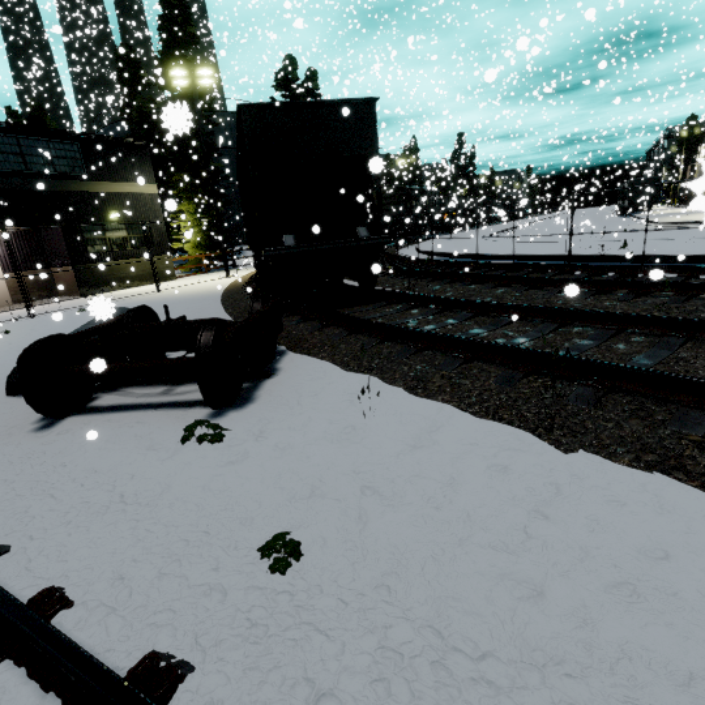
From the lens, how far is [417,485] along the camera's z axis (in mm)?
2999

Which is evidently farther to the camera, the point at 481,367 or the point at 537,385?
the point at 481,367

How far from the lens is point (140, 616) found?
6.44 feet

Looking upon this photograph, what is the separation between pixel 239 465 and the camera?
11.4 feet

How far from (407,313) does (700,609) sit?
674 cm

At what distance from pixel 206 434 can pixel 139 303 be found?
1377cm

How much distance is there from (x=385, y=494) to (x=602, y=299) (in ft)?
22.8

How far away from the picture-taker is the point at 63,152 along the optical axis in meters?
19.9

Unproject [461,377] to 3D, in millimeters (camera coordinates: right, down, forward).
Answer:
(1219, 297, 4756)

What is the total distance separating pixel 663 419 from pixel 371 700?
10.3 feet

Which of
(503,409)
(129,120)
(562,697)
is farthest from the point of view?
(129,120)

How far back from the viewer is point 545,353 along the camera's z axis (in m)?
4.48

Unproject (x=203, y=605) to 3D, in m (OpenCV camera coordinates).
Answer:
(-0.75, 1.27, 2.03)

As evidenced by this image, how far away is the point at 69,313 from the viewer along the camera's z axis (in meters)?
14.7

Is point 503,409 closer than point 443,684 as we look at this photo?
No

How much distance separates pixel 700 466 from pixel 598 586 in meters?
1.45

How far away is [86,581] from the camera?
7.21 ft

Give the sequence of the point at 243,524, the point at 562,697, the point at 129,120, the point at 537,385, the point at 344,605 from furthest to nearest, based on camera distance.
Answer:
the point at 129,120 → the point at 537,385 → the point at 243,524 → the point at 344,605 → the point at 562,697

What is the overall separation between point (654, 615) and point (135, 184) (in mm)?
27221

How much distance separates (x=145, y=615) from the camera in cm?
197

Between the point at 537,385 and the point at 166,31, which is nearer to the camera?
the point at 537,385

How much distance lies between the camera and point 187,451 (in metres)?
3.80

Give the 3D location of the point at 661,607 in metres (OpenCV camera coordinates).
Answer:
(1.41, 1.17, 1.94)
